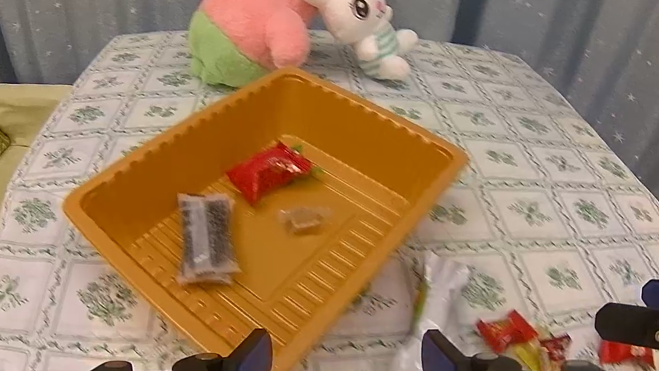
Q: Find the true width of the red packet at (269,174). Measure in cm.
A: Probably around 3.9 centimeters.
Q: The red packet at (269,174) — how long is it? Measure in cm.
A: It's about 6.8 centimeters long.
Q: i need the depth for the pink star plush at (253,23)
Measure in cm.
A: 42.7 centimeters, roughly.
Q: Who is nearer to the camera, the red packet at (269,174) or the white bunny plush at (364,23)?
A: It's the red packet.
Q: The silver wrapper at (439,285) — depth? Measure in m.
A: 0.312 meters from the camera.
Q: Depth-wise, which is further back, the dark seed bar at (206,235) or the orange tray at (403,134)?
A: The orange tray, it's more distant.
